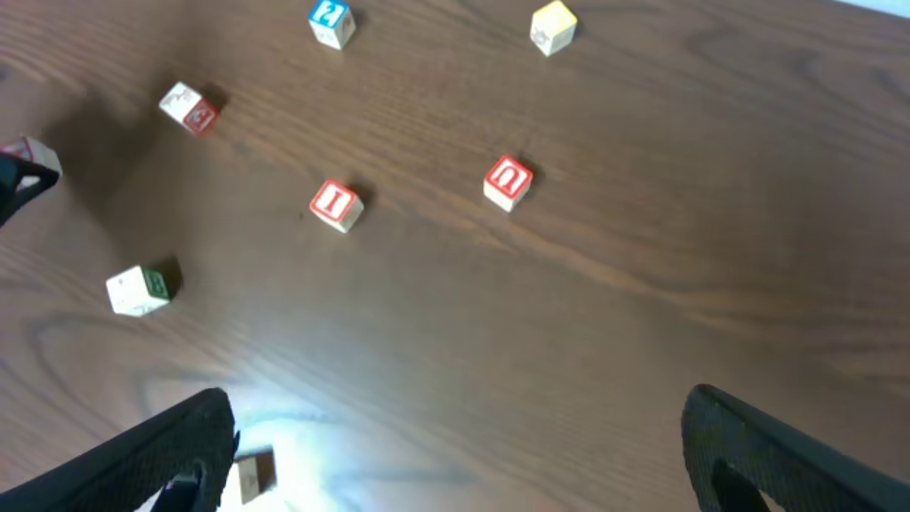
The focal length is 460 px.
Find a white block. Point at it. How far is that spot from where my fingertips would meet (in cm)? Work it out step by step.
Where the fingertips would meet: at (449, 423), depth ~ 9.5 cm
White block: at (137, 289), depth ~ 37.5 cm
Ahead = object depth - fingertip depth = 37.5 - 9.5 = 28.0 cm
Right of the fingertips ~ -25.7 cm
Down from the fingertips ~ -0.5 cm
Distance = sqrt(ahead**2 + right**2 + down**2) = sqrt(28.0**2 + (-25.7)**2 + (-0.5)**2) = 38.0 cm
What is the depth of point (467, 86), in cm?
44.2
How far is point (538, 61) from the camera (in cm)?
44.5
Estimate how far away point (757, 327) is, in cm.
37.1
